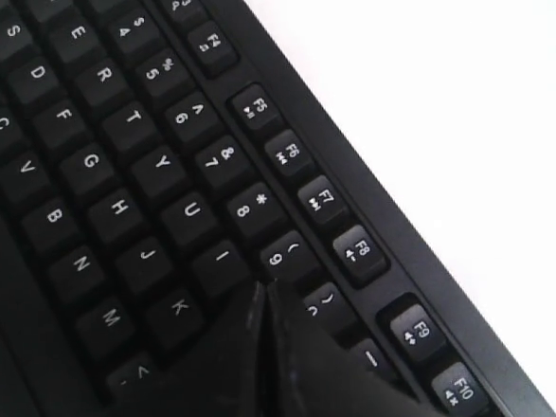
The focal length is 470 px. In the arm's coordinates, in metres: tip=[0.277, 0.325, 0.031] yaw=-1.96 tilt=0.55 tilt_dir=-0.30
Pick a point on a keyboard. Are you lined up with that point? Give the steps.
Keyboard: at (161, 168)
Where the gripper would land: (265, 333)
Error right in the picture: about -0.036 m
Error up in the picture: about 0.053 m
Picture right, in the arm's axes = (cos(yaw), sin(yaw)) = (cos(-1.96), sin(-1.96)) = (-0.379, -0.925)
Picture up, in the arm's axes = (-sin(yaw), cos(yaw)) = (0.925, -0.379)
Move = error right * picture right + error up * picture up = -0.036 * (-0.379, -0.925) + 0.053 * (0.925, -0.379) = (0.063, 0.013) m
New position = tip + move = (0.277, 0.325) + (0.063, 0.013) = (0.340, 0.338) m
Length of the move = sqrt(0.063^2 + 0.013^2) = 0.064 m
Lined up (within 0.02 m)? 0.064 >= 0.02, so no
